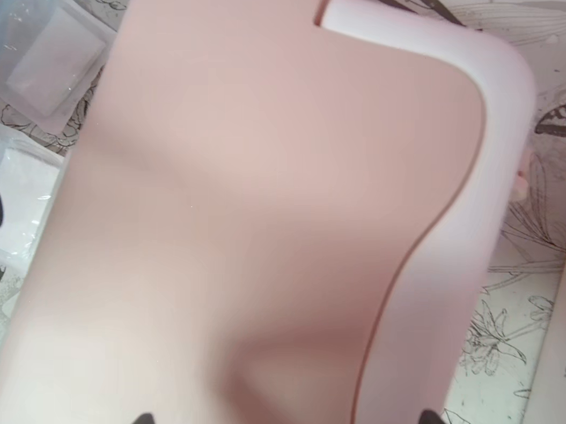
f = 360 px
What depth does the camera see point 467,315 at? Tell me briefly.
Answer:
Roughly 4.6 inches.
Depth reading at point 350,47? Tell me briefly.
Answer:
Close to 5.0 inches.
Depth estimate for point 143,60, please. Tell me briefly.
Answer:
It's roughly 5.4 inches from the lens.
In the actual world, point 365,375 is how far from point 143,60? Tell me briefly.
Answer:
Straight line: 5.1 inches.
